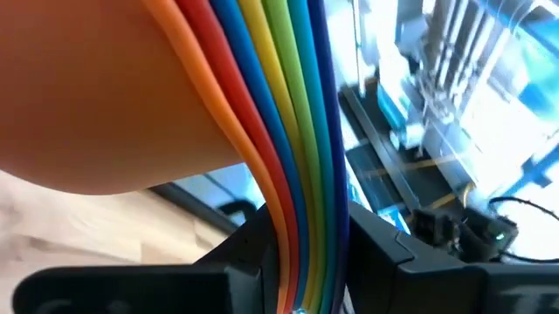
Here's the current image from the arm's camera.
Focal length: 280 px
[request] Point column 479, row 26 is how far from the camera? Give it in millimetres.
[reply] About 2745 millimetres.
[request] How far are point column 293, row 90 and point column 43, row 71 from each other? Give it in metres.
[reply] About 0.058 metres.
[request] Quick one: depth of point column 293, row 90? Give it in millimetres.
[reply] About 67 millimetres.
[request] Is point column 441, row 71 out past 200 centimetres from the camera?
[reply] Yep.
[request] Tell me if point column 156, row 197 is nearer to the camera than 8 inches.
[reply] Nope.
